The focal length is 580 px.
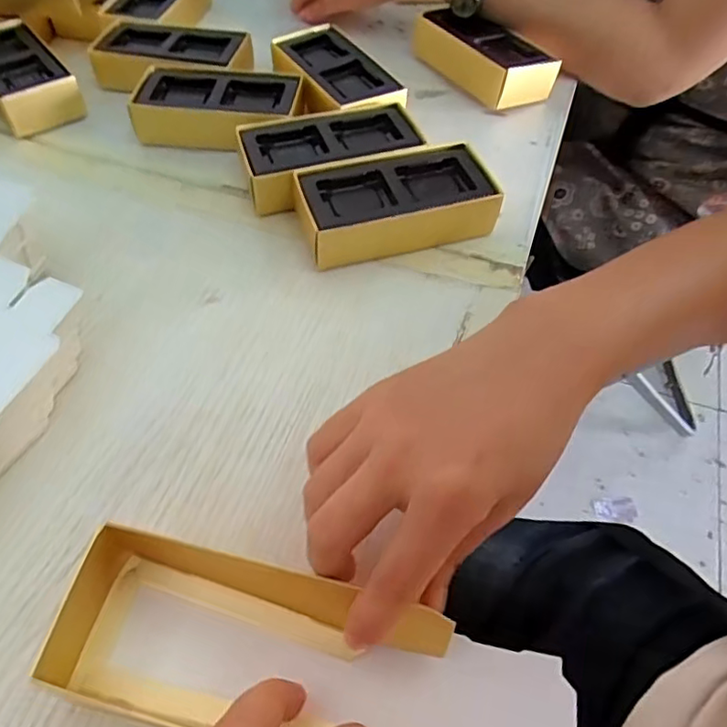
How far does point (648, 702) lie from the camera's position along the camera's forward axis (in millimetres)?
335

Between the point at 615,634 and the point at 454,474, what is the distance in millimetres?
269

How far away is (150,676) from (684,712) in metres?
0.284

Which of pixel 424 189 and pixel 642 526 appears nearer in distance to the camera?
pixel 424 189

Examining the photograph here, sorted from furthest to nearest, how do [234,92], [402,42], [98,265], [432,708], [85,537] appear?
1. [402,42]
2. [234,92]
3. [98,265]
4. [85,537]
5. [432,708]

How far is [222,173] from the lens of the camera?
391mm

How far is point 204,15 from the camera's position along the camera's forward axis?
557mm

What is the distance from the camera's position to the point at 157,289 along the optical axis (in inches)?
13.09

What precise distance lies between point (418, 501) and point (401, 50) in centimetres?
46.5

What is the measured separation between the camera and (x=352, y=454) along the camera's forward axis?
20.9 centimetres

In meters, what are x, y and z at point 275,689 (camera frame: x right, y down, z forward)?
(-0.029, 0.106, 0.188)

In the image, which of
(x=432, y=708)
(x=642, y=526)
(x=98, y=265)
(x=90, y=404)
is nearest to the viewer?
(x=432, y=708)

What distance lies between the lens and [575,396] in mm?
216

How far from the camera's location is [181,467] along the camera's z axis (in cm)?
26.6

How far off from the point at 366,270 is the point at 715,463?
3.324 feet

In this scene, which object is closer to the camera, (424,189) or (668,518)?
(424,189)

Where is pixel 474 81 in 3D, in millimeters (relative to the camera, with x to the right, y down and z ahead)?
(87, -224, 458)

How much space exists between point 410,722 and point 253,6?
2.166ft

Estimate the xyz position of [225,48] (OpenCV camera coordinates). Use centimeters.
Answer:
(-11.3, -25.8, 46.4)

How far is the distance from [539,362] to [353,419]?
0.072 meters

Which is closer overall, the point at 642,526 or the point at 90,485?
the point at 90,485

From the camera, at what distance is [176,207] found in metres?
0.377

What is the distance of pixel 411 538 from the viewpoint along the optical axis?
18.7 cm
